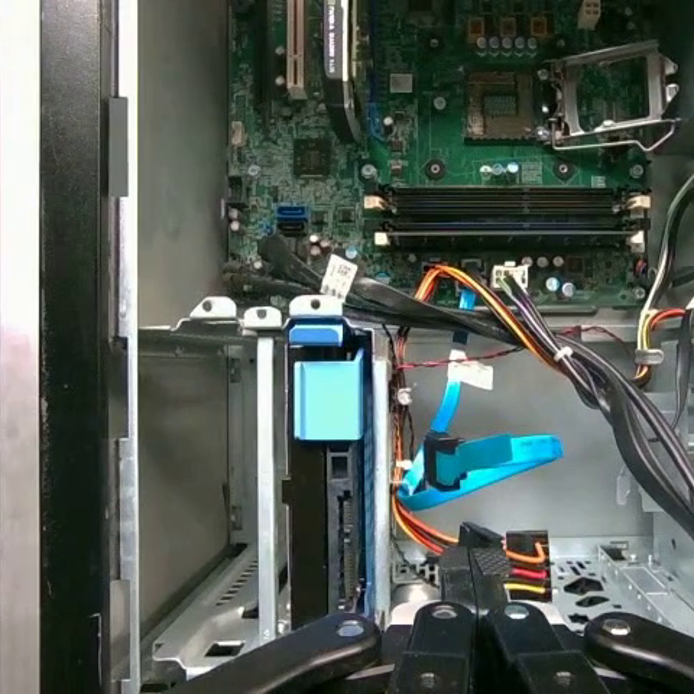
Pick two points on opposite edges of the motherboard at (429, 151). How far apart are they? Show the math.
Real size ≈ 24.2 cm
Endpoints: (228, 148), (644, 155)
Size in pixels = √((644 − 228)² + (155 − 148)²) = 416 px
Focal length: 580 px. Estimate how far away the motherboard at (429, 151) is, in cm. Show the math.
Distance = focal length × real size / size in pixels = 580 × 24.2 / 416 = 33.7 cm
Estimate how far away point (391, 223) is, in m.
0.317
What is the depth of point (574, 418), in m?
0.350
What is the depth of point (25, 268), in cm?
34.7
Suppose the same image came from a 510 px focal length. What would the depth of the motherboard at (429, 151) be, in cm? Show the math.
Distance = focal length × real size / size in pixels = 510 × 24.2 / 416 = 29.7 cm
